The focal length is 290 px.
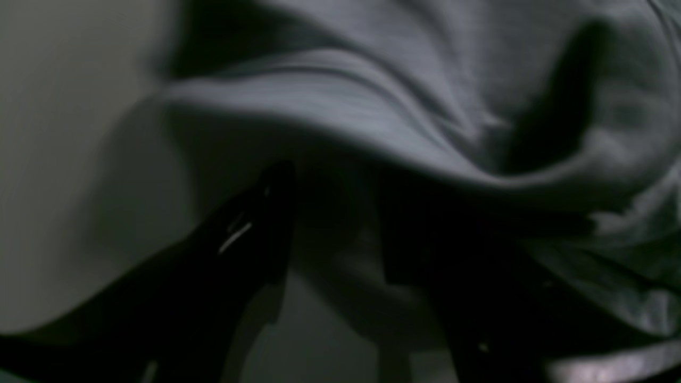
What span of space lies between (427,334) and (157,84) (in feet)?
0.44

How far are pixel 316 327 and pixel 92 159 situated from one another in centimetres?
9.4

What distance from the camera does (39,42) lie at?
9.4cm

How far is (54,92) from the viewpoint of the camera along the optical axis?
9.4cm

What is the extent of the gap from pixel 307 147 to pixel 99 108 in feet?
0.23

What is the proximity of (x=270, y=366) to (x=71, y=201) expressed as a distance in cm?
8.5

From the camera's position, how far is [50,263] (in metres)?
0.09

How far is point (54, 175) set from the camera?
0.09 m

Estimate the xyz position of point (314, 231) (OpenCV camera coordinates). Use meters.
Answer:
(-0.011, 0.013, 0.103)

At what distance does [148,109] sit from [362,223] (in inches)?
3.30

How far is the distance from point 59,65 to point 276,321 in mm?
113

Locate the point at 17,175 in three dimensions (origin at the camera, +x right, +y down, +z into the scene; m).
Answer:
(-0.105, -0.006, 0.090)

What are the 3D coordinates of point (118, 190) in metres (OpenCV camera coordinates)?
(-0.076, -0.001, 0.095)

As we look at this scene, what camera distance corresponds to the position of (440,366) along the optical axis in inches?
4.35

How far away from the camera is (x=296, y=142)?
0.10 m

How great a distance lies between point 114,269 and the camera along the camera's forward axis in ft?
0.31

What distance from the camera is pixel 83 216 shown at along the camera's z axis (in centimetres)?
9.3

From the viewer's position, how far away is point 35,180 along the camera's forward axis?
0.09m
